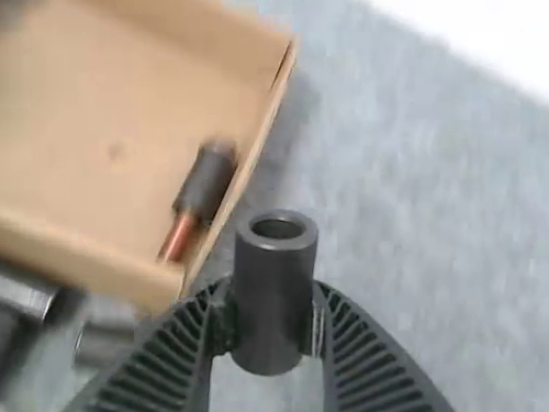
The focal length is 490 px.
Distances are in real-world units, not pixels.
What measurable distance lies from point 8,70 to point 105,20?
0.062 meters

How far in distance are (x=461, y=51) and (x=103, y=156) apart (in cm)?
27.2

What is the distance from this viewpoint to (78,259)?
7.17 inches

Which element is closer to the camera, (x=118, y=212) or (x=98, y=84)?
(x=118, y=212)

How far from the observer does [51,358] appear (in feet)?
0.612

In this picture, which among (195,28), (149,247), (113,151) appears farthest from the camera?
(195,28)

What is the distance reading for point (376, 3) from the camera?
37.0 cm

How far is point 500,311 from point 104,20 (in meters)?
0.266

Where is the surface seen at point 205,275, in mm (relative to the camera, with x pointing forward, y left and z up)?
(220, 30, -31)

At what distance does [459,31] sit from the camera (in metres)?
0.359

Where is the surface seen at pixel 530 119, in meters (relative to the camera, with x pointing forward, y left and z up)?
(0.348, -0.185, 0.063)

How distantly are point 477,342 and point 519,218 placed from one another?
94 millimetres

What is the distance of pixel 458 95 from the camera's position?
0.342 meters

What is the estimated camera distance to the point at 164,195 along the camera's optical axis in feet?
0.776

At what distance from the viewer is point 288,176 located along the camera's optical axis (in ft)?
0.862

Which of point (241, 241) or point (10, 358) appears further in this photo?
point (10, 358)

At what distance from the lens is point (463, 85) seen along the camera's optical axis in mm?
350

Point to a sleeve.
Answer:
[276, 263]
